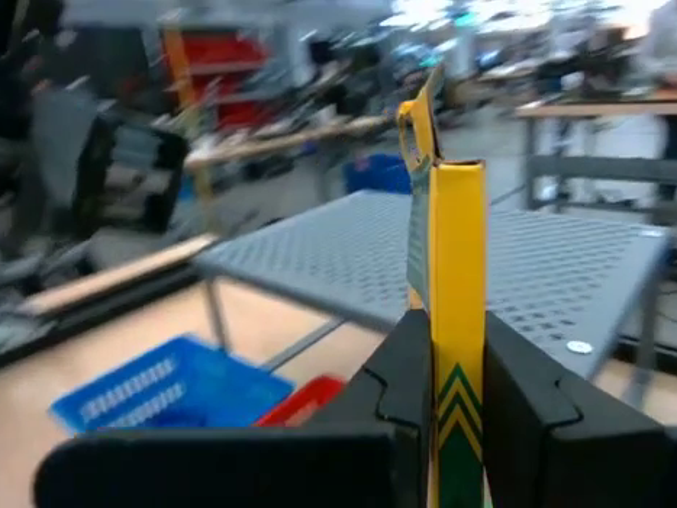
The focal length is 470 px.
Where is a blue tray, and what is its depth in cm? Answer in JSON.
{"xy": [184, 386], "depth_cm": 42.8}
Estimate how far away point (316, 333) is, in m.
0.520
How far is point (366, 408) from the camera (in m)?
0.062
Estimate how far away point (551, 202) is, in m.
3.090
